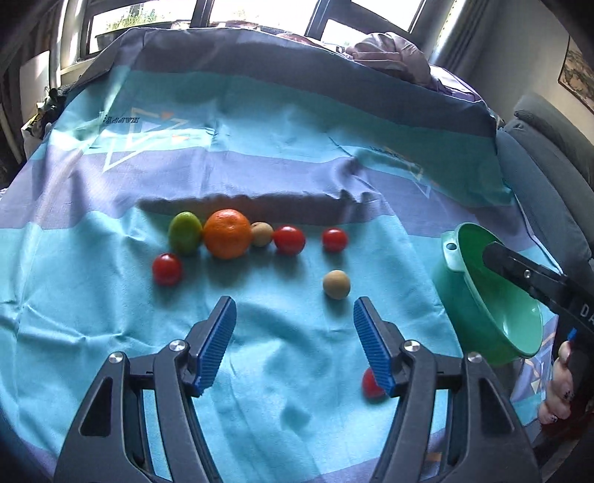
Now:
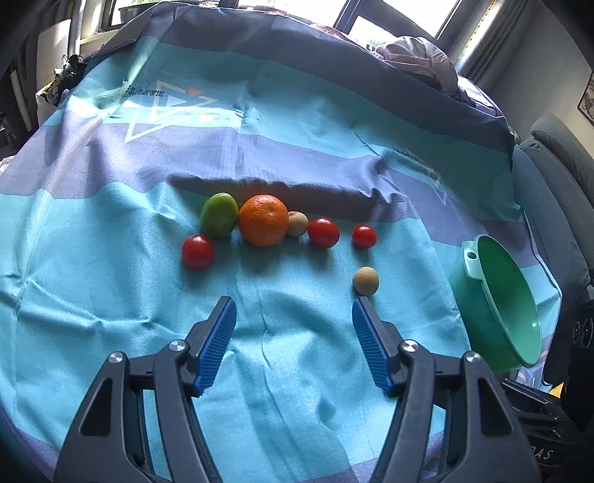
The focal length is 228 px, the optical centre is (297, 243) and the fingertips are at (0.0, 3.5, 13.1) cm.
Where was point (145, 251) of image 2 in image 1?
[118, 272]
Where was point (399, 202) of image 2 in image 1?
[371, 201]
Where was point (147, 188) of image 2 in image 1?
[121, 213]
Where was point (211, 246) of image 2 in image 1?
[179, 263]
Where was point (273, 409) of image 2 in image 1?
[239, 416]
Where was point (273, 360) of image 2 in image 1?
[239, 369]
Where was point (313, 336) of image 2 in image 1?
[281, 343]
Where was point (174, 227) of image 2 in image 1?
[144, 248]
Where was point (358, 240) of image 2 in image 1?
[328, 244]
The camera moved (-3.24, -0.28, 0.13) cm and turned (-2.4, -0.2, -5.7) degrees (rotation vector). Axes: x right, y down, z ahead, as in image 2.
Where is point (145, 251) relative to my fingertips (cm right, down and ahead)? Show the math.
In image 1: (118, 272)
Lens distortion: too large to triangulate
Depth ≈ 13.3 cm
Right of the camera ≈ -10.6 cm
Down from the camera ≈ 0.6 cm
Offset = (right, down, depth) - fingertips = (-10.6, 0.6, 13.3) - (0.0, 3.5, 13.1) = (-10.6, -2.9, 0.2) cm
Between the fingers? no
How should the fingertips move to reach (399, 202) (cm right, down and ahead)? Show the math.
In image 1: (371, 201)
Lens distortion: too large to triangulate
Depth ≈ 27.8 cm
Right of the camera ≈ 13.5 cm
Down from the camera ≈ -5.4 cm
Offset = (right, down, depth) - fingertips = (13.5, -5.4, 27.8) - (0.0, 3.5, 13.1) = (13.5, -8.9, 14.7) cm
Between the fingers? no
